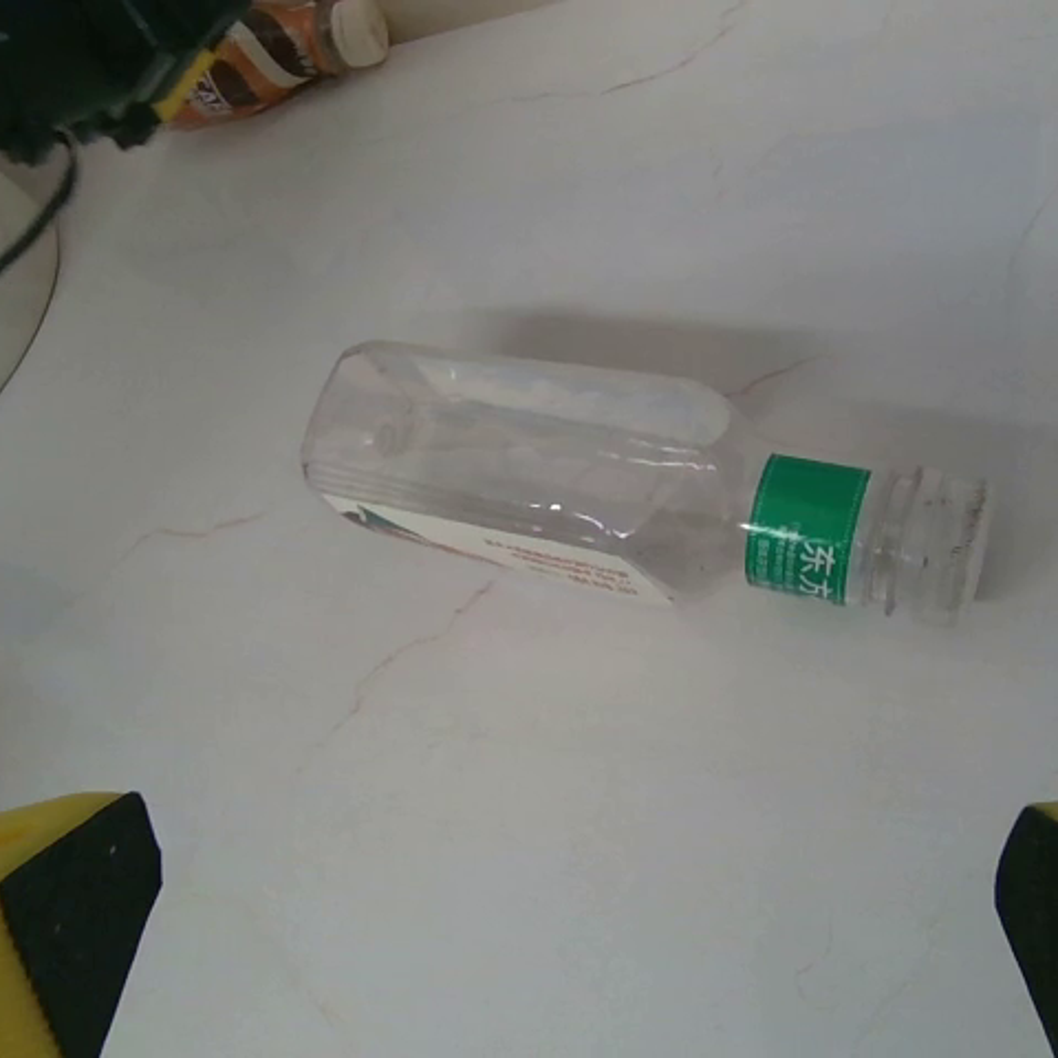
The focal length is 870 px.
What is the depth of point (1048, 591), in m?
0.236
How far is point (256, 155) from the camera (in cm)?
48.6
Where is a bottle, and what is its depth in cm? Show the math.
Pixel: (624, 483)
Edge pixels: (311, 419), (981, 553)
Apparent size = sqrt((981 - 311)^2 + (553 - 419)^2) = 683 px
True size: about 20.2 cm
Depth = focal length * true size / apparent size = 870 * 20.2 / 683 = 25.7 cm
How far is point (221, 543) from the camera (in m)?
0.378
